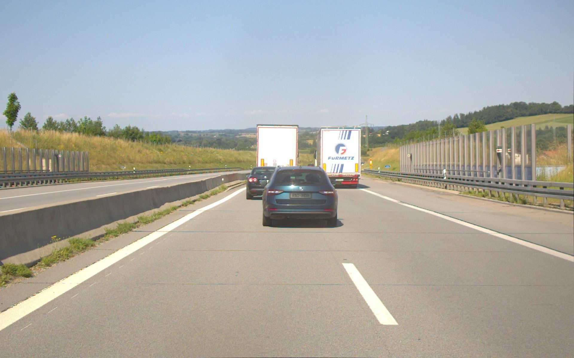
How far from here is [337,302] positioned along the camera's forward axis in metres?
11.1

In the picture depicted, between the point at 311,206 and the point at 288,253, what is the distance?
5351 millimetres

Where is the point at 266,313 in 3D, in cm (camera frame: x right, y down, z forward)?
(-19, 139, 1041)

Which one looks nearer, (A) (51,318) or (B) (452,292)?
(A) (51,318)

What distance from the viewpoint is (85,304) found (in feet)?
36.0

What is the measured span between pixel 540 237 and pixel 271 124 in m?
42.5

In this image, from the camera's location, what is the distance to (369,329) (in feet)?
30.9

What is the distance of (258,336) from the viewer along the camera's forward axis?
9024 mm

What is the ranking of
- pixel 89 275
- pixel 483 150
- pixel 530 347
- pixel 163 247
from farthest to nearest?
pixel 483 150 → pixel 163 247 → pixel 89 275 → pixel 530 347

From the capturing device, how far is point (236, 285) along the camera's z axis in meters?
12.7

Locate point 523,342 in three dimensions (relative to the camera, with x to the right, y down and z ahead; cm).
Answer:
(203, 142, 871)

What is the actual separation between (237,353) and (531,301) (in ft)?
14.7

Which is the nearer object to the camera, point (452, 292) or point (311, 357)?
point (311, 357)

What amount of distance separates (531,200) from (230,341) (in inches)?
1240

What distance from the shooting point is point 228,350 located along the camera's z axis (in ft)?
27.4

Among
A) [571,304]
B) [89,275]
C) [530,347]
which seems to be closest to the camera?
[530,347]

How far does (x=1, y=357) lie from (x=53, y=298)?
344 cm

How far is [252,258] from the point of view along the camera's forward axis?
1619cm

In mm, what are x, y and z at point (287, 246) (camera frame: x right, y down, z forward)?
(50, 1286, 18597)

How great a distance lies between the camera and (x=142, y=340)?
878cm

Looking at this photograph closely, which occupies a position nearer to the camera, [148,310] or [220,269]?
[148,310]

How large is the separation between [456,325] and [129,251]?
345 inches

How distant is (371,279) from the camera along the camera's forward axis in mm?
13504
